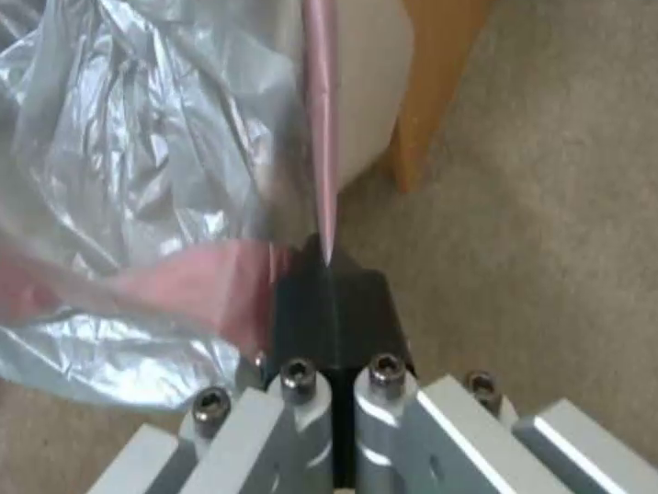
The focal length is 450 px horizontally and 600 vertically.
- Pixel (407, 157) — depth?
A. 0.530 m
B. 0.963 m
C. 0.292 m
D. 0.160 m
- A. 0.530 m
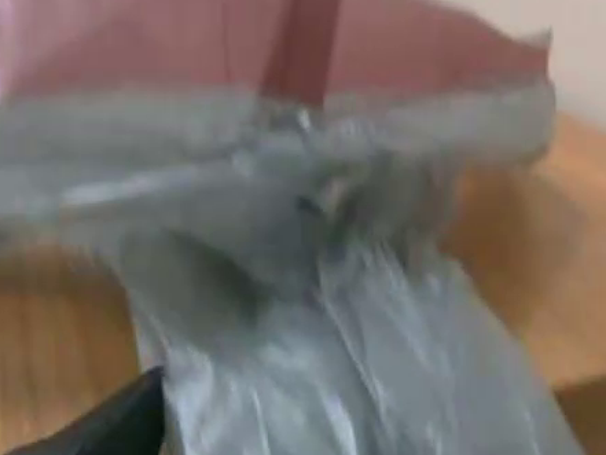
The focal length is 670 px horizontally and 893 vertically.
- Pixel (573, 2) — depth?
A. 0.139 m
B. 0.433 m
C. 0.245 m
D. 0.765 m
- B. 0.433 m
